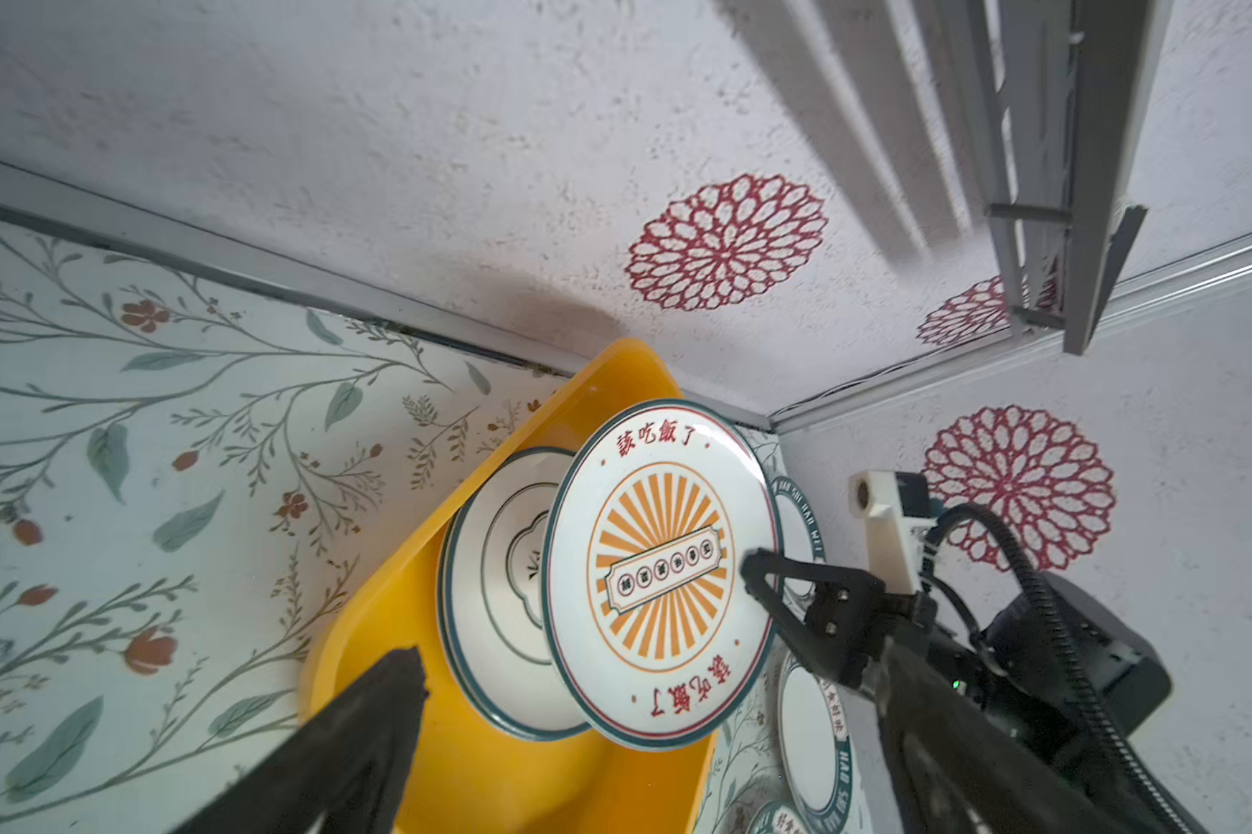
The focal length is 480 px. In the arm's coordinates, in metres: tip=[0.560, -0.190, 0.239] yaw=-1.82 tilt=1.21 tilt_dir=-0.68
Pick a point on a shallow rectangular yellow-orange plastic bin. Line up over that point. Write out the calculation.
Shallow rectangular yellow-orange plastic bin: at (490, 782)
Going straight down, the gripper lands at: (273, 704)
Offset right in the picture: about 0.123 m
Offset up in the picture: about -0.036 m
Picture right, in the arm's axes = (cos(yaw), sin(yaw)) = (cos(-1.82), sin(-1.82)) = (-0.247, -0.969)
Picture up, in the arm's axes = (-sin(yaw), cos(yaw)) = (0.969, -0.247)
Move = offset right * picture right + offset up * picture up = 0.123 * (-0.247, -0.969) + (-0.036) * (0.969, -0.247) = (-0.065, -0.110) m
Goal = tip + move = (0.560, -0.190) + (-0.065, -0.110) = (0.495, -0.300) m
Distance to move = sqrt((-0.065)^2 + (-0.110)^2) = 0.128 m
Lined up before moving (within 0.02 m)? 0.128 >= 0.02, so no
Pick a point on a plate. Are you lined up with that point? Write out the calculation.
Plate: at (657, 629)
Going straight down, the gripper lands at: (273, 704)
Offset right in the picture: about 0.152 m
Offset up in the picture: about 0.035 m
Picture right, in the arm's axes = (cos(yaw), sin(yaw)) = (cos(-1.82), sin(-1.82)) = (-0.247, -0.969)
Picture up, in the arm's axes = (-sin(yaw), cos(yaw)) = (0.969, -0.247)
Move = offset right * picture right + offset up * picture up = 0.152 * (-0.247, -0.969) + 0.035 * (0.969, -0.247) = (-0.004, -0.156) m
Goal = tip + move = (0.560, -0.190) + (-0.004, -0.156) = (0.556, -0.346) m
Distance to move = sqrt((-0.004)^2 + (-0.156)^2) = 0.156 m
Lined up (within 0.02 m)? 0.156 >= 0.02, so no
